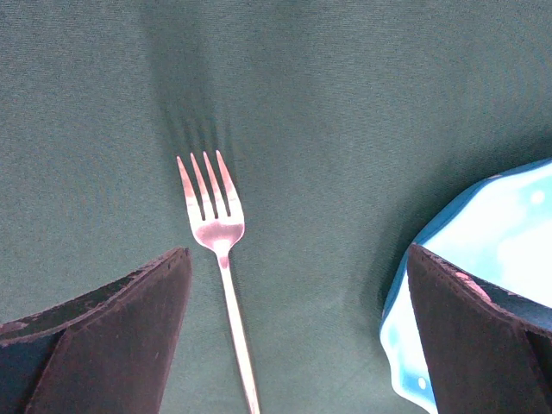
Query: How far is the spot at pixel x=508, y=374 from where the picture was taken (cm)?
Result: Estimated at 7.3 centimetres.
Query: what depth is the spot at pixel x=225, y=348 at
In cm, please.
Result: Estimated at 22.9 centimetres.
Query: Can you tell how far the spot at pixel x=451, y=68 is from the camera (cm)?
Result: It's 17.6 centimetres away.
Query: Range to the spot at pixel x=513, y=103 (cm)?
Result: The camera is 18.6 centimetres from the spot at pixel x=513, y=103.
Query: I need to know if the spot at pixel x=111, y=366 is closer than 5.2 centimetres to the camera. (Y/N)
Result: N
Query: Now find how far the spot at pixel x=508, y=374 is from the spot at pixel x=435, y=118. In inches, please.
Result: My estimate is 5.6 inches.
